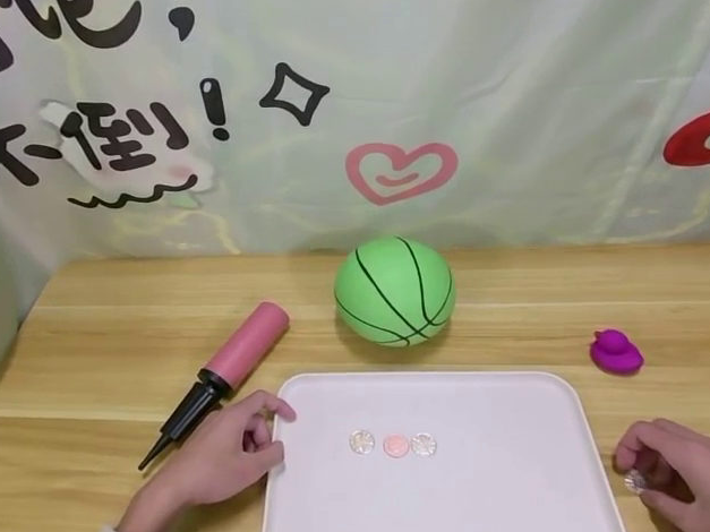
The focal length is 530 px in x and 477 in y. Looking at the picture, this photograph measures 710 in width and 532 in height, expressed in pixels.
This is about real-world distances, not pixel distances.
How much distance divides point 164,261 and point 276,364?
0.27 meters

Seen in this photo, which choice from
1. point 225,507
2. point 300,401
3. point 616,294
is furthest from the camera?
point 616,294

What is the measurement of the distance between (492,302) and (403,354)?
0.13 m

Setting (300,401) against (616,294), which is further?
(616,294)

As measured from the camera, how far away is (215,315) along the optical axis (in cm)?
67.8

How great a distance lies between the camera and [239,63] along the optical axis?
1.587 feet

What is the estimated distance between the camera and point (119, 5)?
41.8 centimetres

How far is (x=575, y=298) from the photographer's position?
66.1cm

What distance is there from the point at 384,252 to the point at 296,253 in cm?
22.2

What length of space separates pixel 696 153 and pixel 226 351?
1.811 ft

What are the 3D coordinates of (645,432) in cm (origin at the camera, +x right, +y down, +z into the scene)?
(24.4, 15.4, 49.4)

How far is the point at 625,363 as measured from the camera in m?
0.59

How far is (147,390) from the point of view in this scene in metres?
0.61

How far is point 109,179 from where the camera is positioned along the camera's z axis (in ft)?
2.02

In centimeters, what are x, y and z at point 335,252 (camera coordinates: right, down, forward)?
(-2.8, -2.3, 75.6)

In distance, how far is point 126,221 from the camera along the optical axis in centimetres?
69.0

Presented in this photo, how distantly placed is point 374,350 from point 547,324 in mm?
200

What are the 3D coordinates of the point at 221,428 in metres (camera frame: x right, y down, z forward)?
(-0.122, 0.164, 0.488)

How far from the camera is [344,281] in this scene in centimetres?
58.0

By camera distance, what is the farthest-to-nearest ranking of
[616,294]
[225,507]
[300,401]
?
1. [616,294]
2. [300,401]
3. [225,507]

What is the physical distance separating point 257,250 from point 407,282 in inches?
11.05

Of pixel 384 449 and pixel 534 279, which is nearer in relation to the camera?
pixel 384 449
